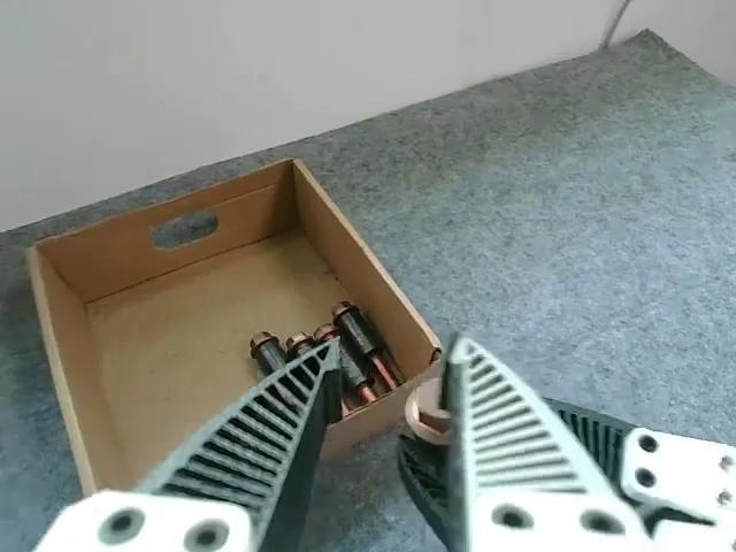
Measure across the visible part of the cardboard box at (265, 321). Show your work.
Physical span ≈ 18.0 cm
Endpoints: (57, 390), (391, 280)
Span in pixels = √((391 - 57)² + (390 - 280)²) = 352 px
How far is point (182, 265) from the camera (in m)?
0.40
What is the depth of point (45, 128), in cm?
37.5
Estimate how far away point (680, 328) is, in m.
0.37
